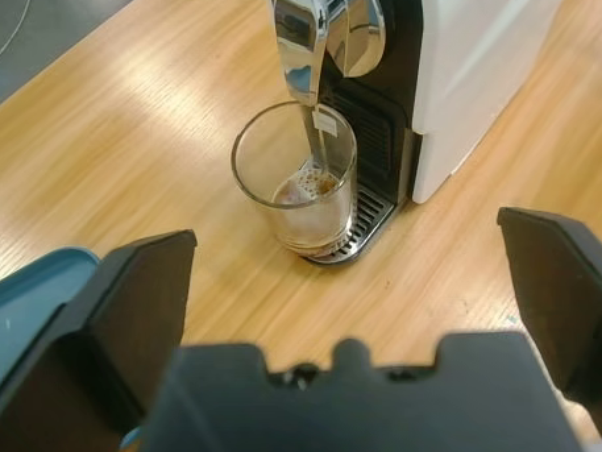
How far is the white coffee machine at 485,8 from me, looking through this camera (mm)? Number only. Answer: 181
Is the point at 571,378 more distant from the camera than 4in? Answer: No
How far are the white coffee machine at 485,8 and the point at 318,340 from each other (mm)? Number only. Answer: 224
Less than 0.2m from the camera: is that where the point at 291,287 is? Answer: No
